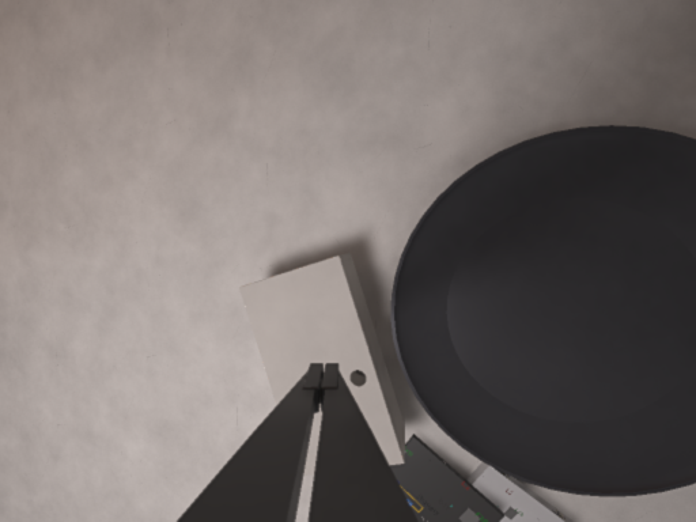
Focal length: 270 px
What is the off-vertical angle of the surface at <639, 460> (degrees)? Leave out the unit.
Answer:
71
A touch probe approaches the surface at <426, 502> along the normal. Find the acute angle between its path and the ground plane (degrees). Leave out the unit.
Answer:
81
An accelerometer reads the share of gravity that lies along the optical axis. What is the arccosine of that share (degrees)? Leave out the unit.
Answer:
13
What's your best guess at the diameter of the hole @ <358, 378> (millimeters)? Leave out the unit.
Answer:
13
